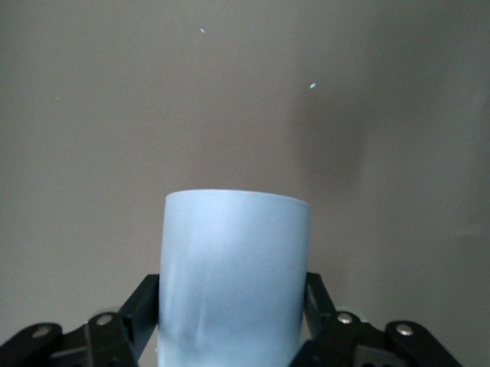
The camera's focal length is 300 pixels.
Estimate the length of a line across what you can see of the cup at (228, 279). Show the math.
Actual size ≈ 6.5 cm
Edge pixels: (160, 276), (304, 283)
Size in pixels = √((304 − 160)² + (283 − 276)²) = 144 px
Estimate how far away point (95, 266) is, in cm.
40.6
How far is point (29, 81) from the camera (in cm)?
38.2
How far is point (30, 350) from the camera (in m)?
0.093
